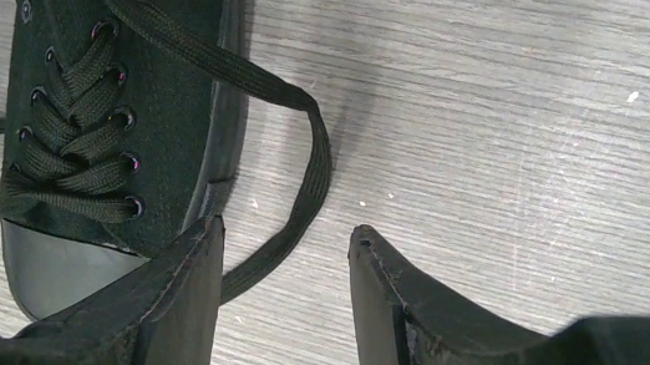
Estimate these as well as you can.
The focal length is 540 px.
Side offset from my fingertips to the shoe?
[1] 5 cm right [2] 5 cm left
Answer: 2
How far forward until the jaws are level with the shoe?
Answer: 6 cm.
